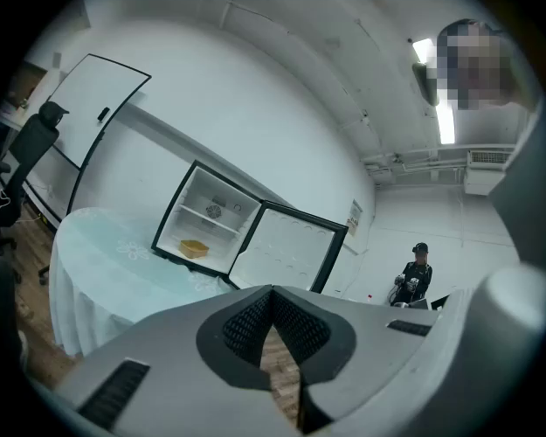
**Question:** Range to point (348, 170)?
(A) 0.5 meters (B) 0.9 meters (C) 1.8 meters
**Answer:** C

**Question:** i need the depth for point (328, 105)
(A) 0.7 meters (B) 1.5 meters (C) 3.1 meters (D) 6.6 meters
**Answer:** B

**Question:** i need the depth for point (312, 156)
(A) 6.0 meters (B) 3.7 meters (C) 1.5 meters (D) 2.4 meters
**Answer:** C

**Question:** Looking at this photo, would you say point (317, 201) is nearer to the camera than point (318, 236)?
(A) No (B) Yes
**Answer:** A

